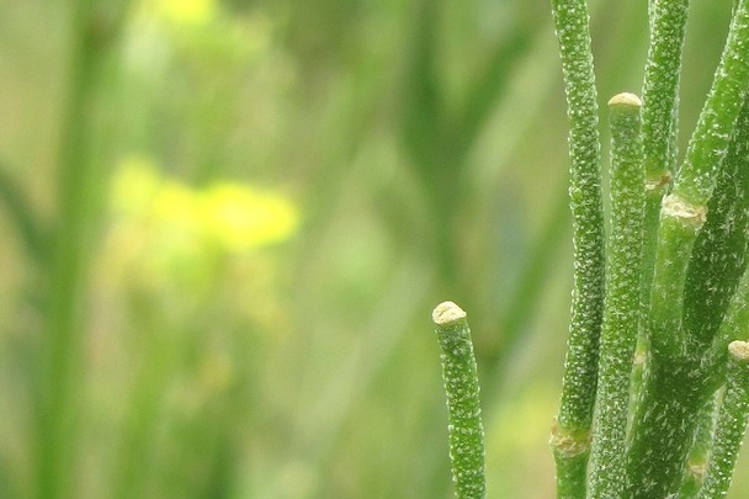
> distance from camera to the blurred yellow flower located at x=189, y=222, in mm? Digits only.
296
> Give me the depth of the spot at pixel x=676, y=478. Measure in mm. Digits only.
165
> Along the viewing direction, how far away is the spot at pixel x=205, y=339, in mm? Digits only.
285
